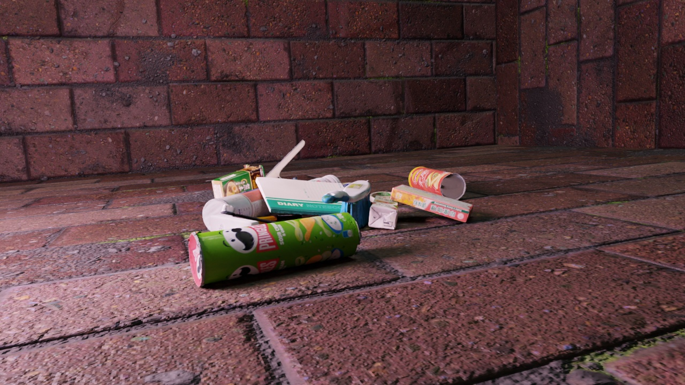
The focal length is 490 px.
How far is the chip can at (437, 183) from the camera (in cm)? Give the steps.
Edge pixels: (409, 172), (466, 189)
Real size across the line of sight ≈ 15.5 cm
Apparent size = √((466 - 409)² + (189 - 172)²) = 59 px
Distance from the camera = focal length × real size / apparent size = 490 × 15.5 / 59 = 128.7 cm
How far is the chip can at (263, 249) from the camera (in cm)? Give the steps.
Edge pixels: (188, 259), (360, 236)
Real size across the line of sight ≈ 24.4 cm
Apparent size = √((360 - 188)² + (259 - 236)²) = 174 px
Distance from the camera = focal length × real size / apparent size = 490 × 24.4 / 174 = 68.7 cm
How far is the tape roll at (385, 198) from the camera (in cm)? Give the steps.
Edge pixels: (369, 199), (397, 202)
Real size across the line of sight ≈ 7.0 cm
Apparent size = √((397 - 369)² + (202 - 199)²) = 28 px
Distance from the camera = focal length × real size / apparent size = 490 × 7.0 / 28 = 122.5 cm
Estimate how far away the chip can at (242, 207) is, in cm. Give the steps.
Edge pixels: (202, 219), (266, 205)
Real size across the line of sight ≈ 14.0 cm
Apparent size = √((266 - 202)² + (219 - 205)²) = 66 px
Distance from the camera = focal length × real size / apparent size = 490 × 14.0 / 66 = 103.9 cm
